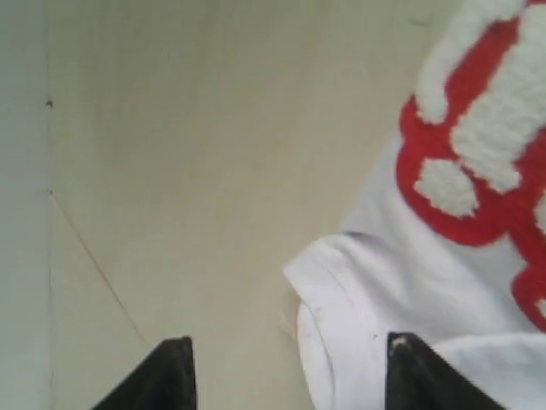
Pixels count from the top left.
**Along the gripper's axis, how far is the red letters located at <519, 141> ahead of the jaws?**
about 31mm

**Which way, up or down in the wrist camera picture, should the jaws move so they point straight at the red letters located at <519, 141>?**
up

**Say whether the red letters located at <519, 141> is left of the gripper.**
no

